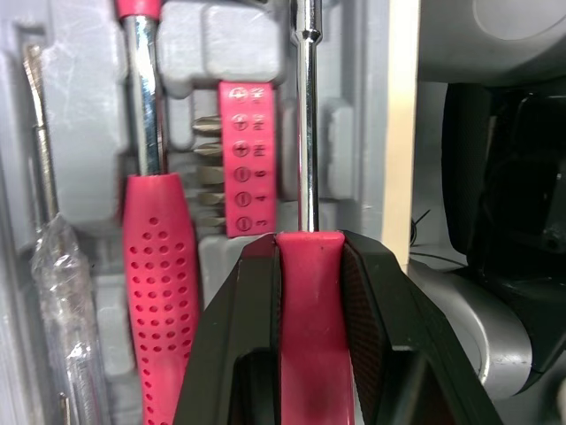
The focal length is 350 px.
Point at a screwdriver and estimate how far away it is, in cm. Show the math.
Pixel: (160, 248)
Endpoints: (124, 214), (187, 208)
Span in pixels = sqrt((187 - 124)^2 + (214 - 208)^2) = 63 px
Physical span ≈ 2.0 cm
Distance from the camera = focal length * physical span / span in pixels = 350 * 2.0 / 63 = 11.1 cm
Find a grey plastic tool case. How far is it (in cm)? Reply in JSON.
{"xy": [210, 42], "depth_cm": 10.3}
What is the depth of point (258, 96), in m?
0.107
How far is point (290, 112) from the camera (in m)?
0.112
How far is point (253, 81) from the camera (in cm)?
10.7
